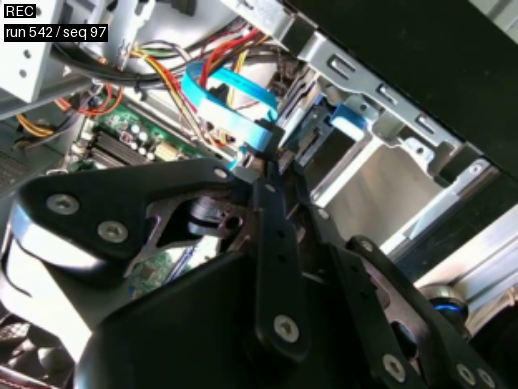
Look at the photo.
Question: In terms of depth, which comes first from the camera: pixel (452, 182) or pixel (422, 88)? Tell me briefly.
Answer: Depth-wise, of pixel (452, 182) and pixel (422, 88), the nearer is pixel (422, 88).

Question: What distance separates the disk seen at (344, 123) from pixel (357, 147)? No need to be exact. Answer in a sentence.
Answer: The segment joining the disk seen at (344, 123) and pixel (357, 147) has a length of 1 in.

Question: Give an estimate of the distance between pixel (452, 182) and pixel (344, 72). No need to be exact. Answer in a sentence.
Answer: The segment joining pixel (452, 182) and pixel (344, 72) has a length of 3 in.

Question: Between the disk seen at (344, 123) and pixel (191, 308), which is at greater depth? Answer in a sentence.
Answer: Measured from the camera, the farther of the disk seen at (344, 123) and pixel (191, 308) is the disk seen at (344, 123).

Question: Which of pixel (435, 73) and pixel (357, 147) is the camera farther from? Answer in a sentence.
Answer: Looking at pixel (435, 73) and pixel (357, 147), the one further back is pixel (357, 147).

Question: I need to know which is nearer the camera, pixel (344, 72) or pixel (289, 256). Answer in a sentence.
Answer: Looking at pixel (344, 72) and pixel (289, 256), the camera sits closer to pixel (289, 256).

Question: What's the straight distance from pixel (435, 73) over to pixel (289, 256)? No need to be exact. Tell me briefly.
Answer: Pixel (435, 73) and pixel (289, 256) sit about 4 in from each other.

